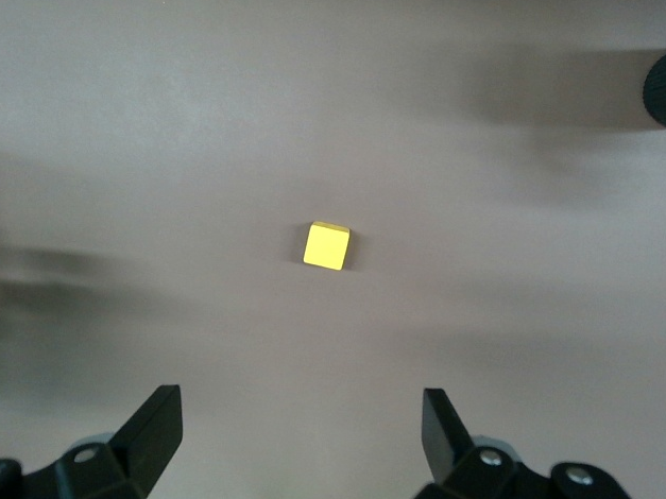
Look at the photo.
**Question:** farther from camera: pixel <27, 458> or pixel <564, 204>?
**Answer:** pixel <27, 458>

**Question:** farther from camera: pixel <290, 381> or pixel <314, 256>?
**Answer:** pixel <290, 381>

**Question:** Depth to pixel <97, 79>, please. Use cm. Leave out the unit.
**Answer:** 54.2

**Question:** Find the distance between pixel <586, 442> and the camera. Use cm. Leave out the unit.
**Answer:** 59.8

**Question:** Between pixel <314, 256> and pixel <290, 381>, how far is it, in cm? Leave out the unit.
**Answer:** 21.0

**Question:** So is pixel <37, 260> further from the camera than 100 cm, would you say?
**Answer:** no

